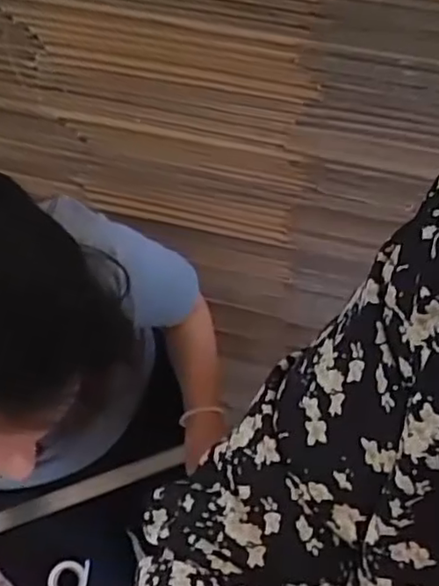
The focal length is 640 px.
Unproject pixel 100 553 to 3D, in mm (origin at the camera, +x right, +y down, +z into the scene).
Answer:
(-171, 377, 940)

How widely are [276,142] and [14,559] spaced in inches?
26.62

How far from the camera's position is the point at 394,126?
1.929ft

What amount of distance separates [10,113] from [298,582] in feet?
2.02

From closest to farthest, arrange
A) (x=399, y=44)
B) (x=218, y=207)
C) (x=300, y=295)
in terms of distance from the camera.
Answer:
1. (x=399, y=44)
2. (x=218, y=207)
3. (x=300, y=295)

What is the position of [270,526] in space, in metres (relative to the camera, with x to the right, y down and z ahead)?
(0.024, 0.111, 0.305)

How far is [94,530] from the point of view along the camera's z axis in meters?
0.94

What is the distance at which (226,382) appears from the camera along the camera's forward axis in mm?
1469

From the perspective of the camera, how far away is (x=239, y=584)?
0.29 meters

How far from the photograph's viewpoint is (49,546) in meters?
0.92

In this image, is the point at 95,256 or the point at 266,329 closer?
the point at 95,256

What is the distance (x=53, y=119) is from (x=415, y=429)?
1.979 ft

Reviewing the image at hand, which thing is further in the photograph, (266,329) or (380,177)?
(266,329)

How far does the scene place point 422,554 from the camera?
10.42 inches

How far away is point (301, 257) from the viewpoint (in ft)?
2.79

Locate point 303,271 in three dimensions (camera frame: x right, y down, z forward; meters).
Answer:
(0.119, -0.031, 0.900)

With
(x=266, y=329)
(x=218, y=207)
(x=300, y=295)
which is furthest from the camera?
(x=266, y=329)

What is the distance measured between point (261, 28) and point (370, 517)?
1.339ft

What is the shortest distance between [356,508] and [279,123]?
0.44 m

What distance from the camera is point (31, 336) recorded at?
404 mm

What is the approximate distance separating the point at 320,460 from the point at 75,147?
1.907 ft

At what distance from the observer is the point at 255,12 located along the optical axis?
1.699 ft
